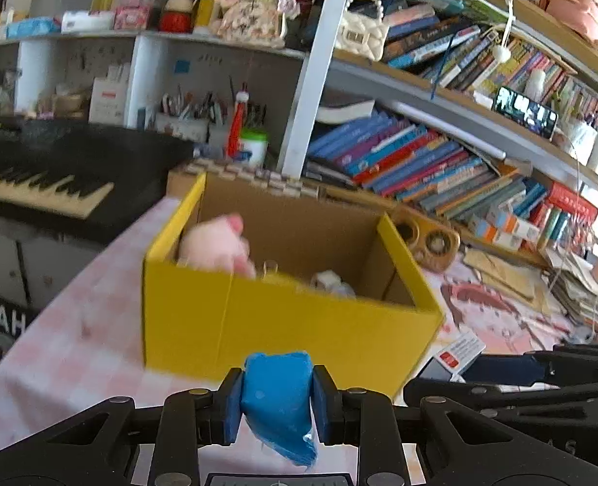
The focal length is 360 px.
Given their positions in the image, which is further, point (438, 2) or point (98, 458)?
point (438, 2)

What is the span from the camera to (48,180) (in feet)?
1.78

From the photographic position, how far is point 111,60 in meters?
0.91

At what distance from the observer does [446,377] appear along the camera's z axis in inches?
6.26

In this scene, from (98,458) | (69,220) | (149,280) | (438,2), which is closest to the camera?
(98,458)

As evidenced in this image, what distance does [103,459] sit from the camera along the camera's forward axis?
56 mm

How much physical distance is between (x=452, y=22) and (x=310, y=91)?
1.203 ft

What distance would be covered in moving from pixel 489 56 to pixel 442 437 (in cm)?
88.3

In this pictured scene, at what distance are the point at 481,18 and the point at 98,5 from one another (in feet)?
3.29

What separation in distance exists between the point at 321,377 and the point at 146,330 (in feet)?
0.64

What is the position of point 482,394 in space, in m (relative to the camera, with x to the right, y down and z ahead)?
(0.078, 0.061, 0.129)

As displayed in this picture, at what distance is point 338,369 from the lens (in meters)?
0.29

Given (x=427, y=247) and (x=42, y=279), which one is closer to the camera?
(x=427, y=247)

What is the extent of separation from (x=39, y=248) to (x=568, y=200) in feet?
5.16

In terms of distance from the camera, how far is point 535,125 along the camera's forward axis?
2.205 feet

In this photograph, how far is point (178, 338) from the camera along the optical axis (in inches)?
10.72

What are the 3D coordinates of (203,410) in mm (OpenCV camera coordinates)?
(-27, 48, 94)

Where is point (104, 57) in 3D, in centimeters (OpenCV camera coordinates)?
(-58.5, -59.9, 90.5)

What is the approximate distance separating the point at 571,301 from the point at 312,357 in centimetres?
72.4

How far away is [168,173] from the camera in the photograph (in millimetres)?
634

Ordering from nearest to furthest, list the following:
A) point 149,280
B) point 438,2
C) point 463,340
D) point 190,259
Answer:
point 463,340 → point 149,280 → point 190,259 → point 438,2

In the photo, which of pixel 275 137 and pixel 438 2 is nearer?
pixel 438 2

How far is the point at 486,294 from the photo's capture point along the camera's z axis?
0.63 metres
